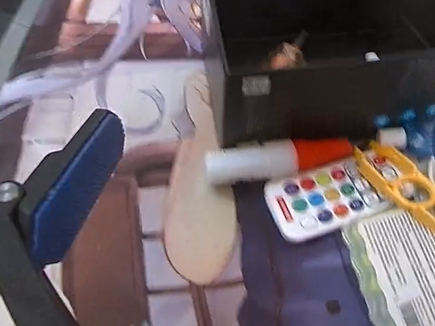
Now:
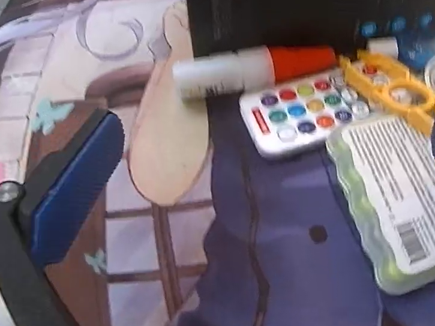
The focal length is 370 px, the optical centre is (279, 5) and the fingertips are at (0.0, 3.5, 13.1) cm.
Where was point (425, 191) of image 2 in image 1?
[423, 275]
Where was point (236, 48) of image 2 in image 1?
[262, 140]
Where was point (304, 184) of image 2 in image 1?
[322, 265]
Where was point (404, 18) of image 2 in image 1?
[413, 110]
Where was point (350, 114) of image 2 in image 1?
[362, 203]
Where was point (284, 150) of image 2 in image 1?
[306, 237]
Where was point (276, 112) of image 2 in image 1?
[298, 201]
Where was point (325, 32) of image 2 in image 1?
[343, 126]
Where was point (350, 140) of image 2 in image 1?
[364, 232]
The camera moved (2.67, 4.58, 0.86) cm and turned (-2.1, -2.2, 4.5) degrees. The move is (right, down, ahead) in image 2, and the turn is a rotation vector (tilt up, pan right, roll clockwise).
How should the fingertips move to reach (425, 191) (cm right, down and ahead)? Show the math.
Same point in image 1: (423, 275)
Lens distortion: too large to triangulate
Depth by eye ≈ 12.5 cm
Right of the camera ≈ 5.8 cm
Down from the camera ≈ 7.4 cm
Offset = (right, down, depth) - fingertips = (5.8, 7.4, 12.5) - (0.0, 3.5, 13.1) = (5.8, 3.9, -0.6) cm
If I closed now, would that point be between the fingertips? no
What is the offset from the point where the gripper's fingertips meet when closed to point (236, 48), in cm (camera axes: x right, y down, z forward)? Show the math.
Same point in image 1: (262, 140)
Lens distortion: too large to triangulate
Depth by eye ≈ 19.2 cm
Right of the camera = (x - centre x) × depth / focal length = (236 - 279) × 19.2 / 370 = -2.2 cm
Down from the camera = (y - centre y) × depth / focal length = (48 - 5) × 19.2 / 370 = 2.2 cm
Offset = (right, down, depth) - fingertips = (-2.2, 2.2, 19.2) - (0.0, 3.5, 13.1) = (-2.2, -1.3, 6.1) cm
If I closed now, would that point be between the fingertips? no
